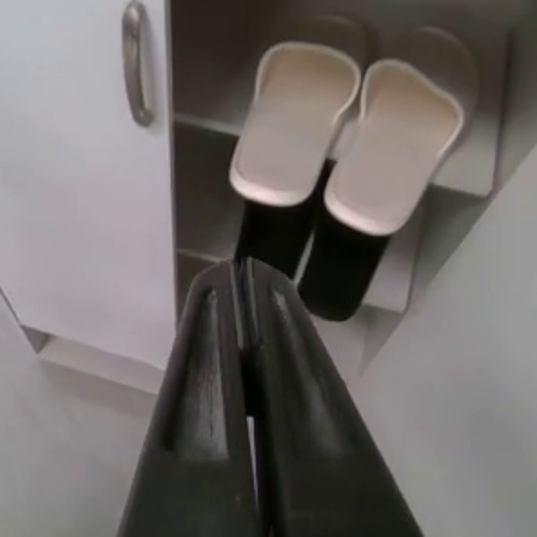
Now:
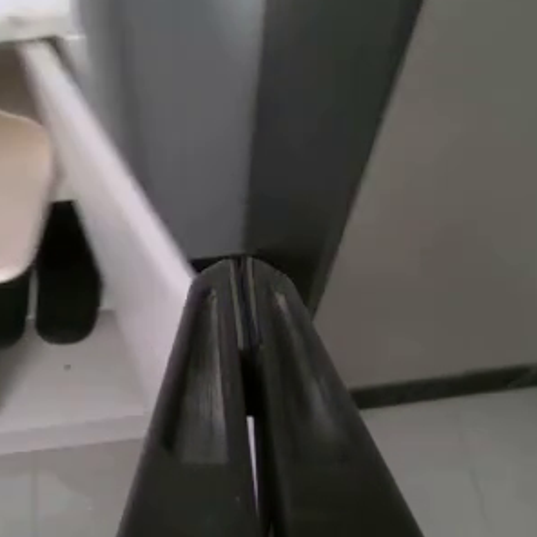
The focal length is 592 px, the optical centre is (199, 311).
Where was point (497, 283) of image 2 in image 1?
out of view
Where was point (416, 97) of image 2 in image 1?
out of view
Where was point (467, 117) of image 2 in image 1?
out of view
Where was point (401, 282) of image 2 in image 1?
out of view
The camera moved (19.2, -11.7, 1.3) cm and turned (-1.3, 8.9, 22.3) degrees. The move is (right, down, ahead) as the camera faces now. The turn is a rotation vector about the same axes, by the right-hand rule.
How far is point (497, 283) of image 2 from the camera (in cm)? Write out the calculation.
Same point in image 1: out of view, so can't triangulate
Estimated depth: about 52.0 cm
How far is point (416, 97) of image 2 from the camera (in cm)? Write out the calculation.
Same point in image 1: out of view, so can't triangulate
Estimated depth: about 33.0 cm
